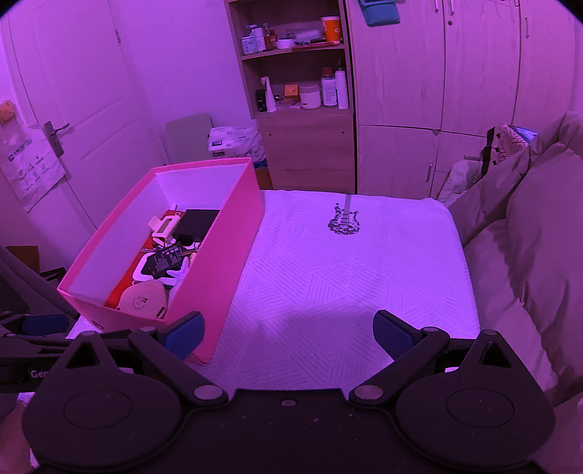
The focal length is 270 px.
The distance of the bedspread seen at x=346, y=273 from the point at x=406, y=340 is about 246 mm.
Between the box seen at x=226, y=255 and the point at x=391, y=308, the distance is 202 mm.
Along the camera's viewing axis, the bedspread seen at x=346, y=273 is 339 mm out.
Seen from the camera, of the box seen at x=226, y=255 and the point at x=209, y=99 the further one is the point at x=209, y=99.
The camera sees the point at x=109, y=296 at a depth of 361 mm.
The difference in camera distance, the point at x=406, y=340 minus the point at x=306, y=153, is -1131 mm.
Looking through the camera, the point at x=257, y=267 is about 366 mm away.
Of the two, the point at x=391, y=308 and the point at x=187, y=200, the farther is the point at x=187, y=200.
